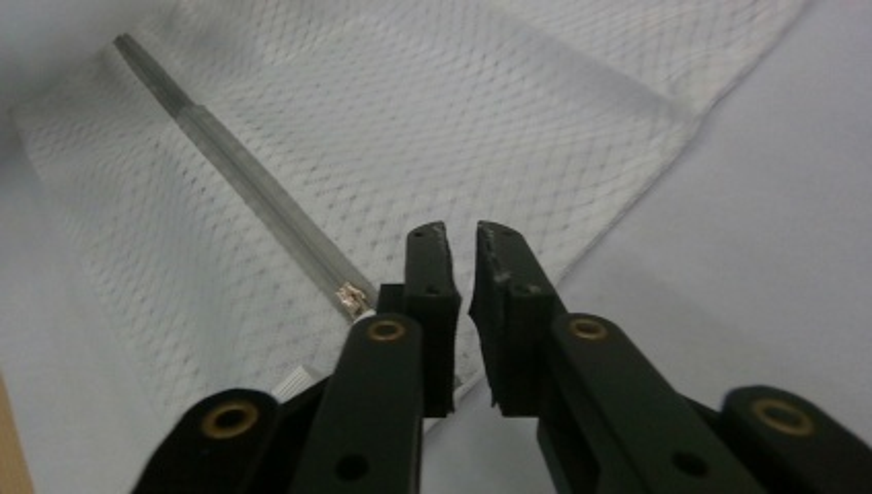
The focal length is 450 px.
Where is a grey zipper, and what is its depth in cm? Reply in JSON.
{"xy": [344, 283], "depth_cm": 16.1}
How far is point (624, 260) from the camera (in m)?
0.14
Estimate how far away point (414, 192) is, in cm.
17.2
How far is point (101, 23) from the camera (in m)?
0.29
